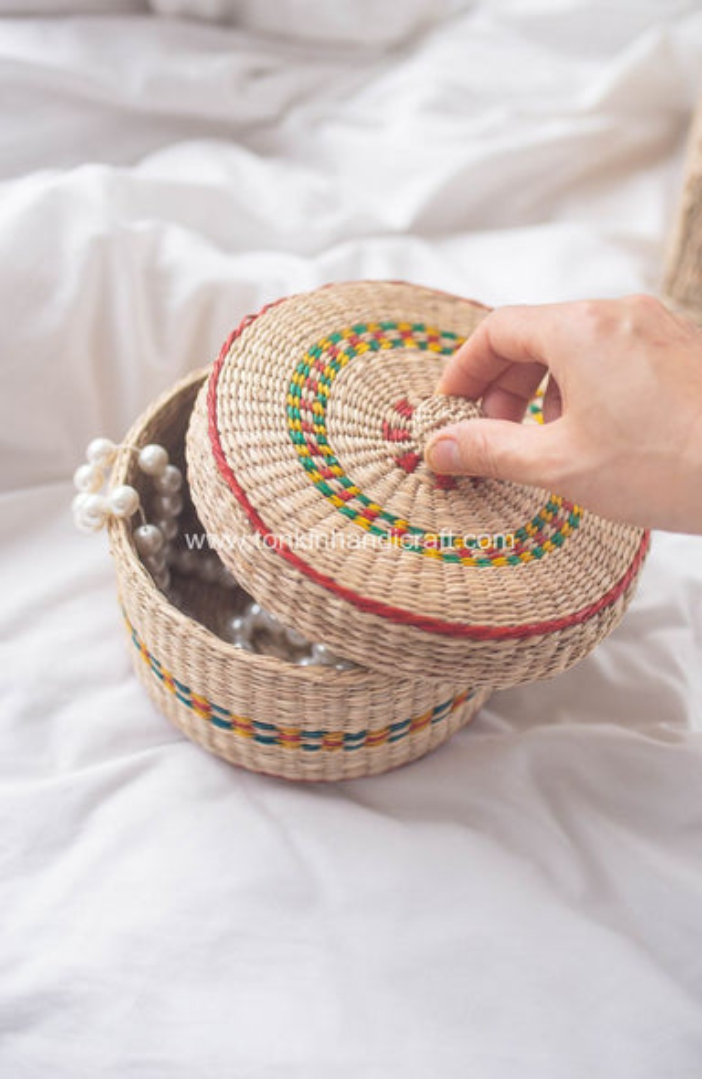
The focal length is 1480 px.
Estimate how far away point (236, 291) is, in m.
0.722
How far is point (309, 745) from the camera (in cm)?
59.3
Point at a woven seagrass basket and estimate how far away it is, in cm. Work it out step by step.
Position in the image: (370, 553)
Endpoints: (245, 322), (446, 736)
Span in the image = sqrt((446 - 245)**2 + (736 - 322)**2) = 460 px
Actual span ~ 17.6 cm
Distance from the camera = focal length * actual span / span in the image = 1480 * 17.6 / 460 = 56.6 cm
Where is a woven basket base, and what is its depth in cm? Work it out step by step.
Position in the image: (264, 684)
Endpoints: (110, 527), (388, 769)
Span in the image = sqrt((388 - 110)**2 + (769 - 527)**2) = 369 px
Actual span ~ 14.7 cm
Distance from the camera = focal length * actual span / span in the image = 1480 * 14.7 / 369 = 59.0 cm
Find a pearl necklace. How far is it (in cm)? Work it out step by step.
Position in the image: (181, 558)
Endpoints: (86, 459), (357, 668)
Span in the image = sqrt((357 - 86)**2 + (668 - 459)**2) = 342 px
Actual span ~ 15.1 cm
Distance from the camera = focal length * actual span / span in the image = 1480 * 15.1 / 342 = 65.3 cm
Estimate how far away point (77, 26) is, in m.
0.764
